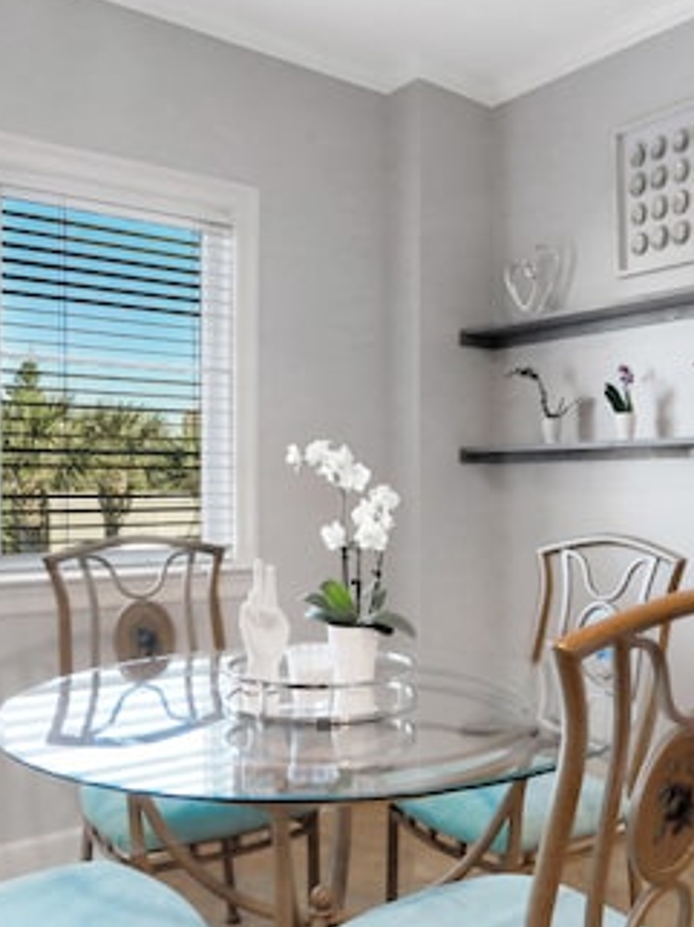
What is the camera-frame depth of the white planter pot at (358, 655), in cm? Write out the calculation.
Edge pixels: (354, 626), (354, 685)
Real size across the view ≈ 11.1 cm
Size in the image = 685 − 626 = 59 px
Focal length ≈ 950 px
Distance from the camera = focal length × real size ÷ size in the image = 950 × 11.1 ÷ 59 = 178.7 cm
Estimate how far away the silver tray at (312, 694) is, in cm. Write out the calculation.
Edge pixels: (229, 691), (416, 689)
Real size across the view ≈ 34.7 cm
Size in the image = √((416 − 229)² + (691 − 689)²) = 187 px
Distance from the camera = focal length × real size ÷ size in the image = 950 × 34.7 ÷ 187 = 176.3 cm
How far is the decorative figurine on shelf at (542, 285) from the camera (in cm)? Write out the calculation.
Edge pixels: (538, 244), (537, 316)
Real size across the view ≈ 26.4 cm
Size in the image = √((538 − 537)² + (316 − 244)²) = 72 px
Distance from the camera = focal length × real size ÷ size in the image = 950 × 26.4 ÷ 72 = 348.3 cm
